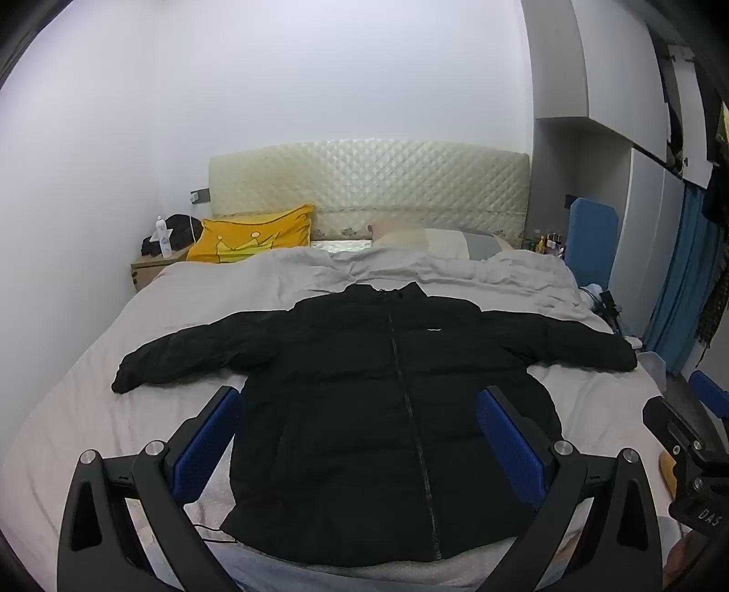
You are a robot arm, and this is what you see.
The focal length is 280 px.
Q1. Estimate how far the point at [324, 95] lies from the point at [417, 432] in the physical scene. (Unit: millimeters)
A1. 1501

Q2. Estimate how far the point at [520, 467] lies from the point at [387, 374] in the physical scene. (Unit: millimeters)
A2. 457

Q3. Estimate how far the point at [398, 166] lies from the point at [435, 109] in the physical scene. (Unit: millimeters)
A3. 401

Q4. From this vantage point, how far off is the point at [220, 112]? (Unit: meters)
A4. 1.173

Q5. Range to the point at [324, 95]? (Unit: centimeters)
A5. 114.9

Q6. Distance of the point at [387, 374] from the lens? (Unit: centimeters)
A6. 52.0

